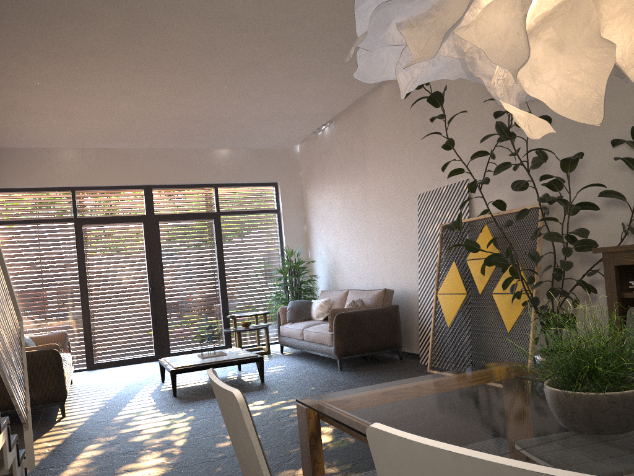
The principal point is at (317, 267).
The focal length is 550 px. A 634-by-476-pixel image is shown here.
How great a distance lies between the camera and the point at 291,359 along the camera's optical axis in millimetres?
7849

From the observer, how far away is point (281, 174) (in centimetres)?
992

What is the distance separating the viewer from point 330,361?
7.30 metres

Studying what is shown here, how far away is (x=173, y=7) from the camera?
14.5 feet

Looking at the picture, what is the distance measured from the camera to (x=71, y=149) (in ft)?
28.2

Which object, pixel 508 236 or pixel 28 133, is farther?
pixel 28 133

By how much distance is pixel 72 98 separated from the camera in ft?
20.5

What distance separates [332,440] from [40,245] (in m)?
6.63

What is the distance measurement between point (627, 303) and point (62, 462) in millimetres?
4171

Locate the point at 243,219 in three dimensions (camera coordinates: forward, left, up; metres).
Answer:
(9.79, 1.31, 0.86)

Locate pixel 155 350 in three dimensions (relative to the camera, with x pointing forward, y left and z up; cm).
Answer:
(904, 266, -135)

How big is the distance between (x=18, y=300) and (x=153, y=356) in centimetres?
221

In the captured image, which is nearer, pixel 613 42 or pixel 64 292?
pixel 613 42

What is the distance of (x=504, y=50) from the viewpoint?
3.99 feet

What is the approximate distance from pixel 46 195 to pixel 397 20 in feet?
27.7

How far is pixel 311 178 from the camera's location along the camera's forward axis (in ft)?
31.7

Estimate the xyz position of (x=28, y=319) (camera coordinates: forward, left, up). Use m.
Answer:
(8.42, 4.43, -0.79)

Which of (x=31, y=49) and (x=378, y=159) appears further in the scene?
(x=378, y=159)

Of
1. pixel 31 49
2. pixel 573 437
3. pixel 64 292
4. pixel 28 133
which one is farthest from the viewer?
pixel 64 292

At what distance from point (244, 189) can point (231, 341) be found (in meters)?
2.70

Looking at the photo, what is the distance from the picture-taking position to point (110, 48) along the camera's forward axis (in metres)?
5.06

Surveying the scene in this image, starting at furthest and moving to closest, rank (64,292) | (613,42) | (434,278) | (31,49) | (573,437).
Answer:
(64,292) → (434,278) → (31,49) → (573,437) → (613,42)

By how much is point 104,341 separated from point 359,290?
169 inches
